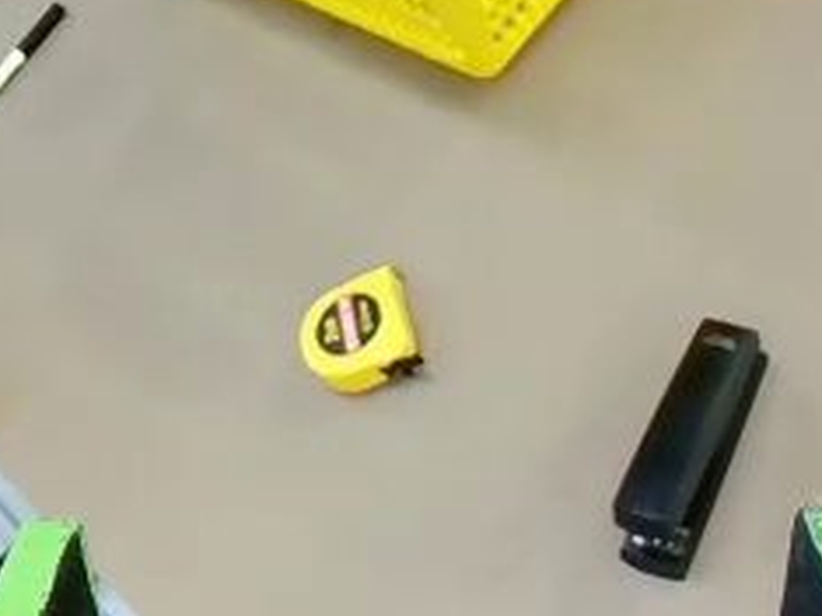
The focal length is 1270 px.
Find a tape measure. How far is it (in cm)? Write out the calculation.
Position in the image: (358, 341)
Opposite edges: (305, 360), (407, 315)
Span in the image = sqrt((407 - 305)**2 + (360 - 315)**2) = 111 px
True span ~ 6.0 cm
Distance = focal length * true span / span in the image = 1270 * 6.0 / 111 = 68.6 cm
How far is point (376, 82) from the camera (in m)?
0.798
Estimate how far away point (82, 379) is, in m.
0.733
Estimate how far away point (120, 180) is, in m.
0.820
